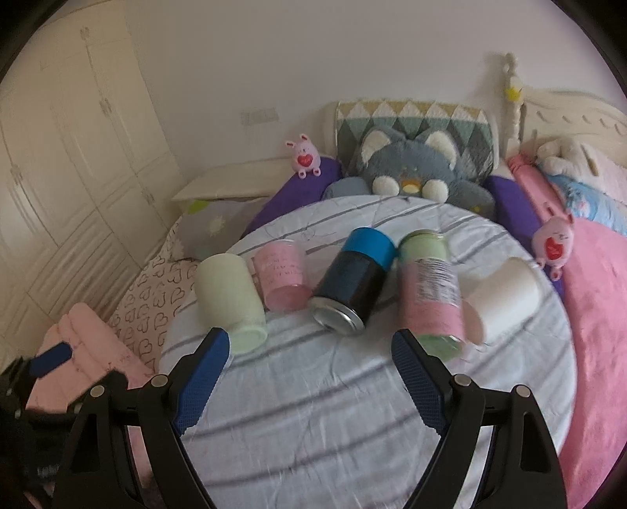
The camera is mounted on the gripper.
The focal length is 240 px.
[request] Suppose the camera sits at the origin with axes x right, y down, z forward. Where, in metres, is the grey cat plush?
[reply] (0.375, -0.345, 0.731)
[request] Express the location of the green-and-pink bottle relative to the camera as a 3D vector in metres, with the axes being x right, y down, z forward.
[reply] (0.107, 0.022, 0.198)
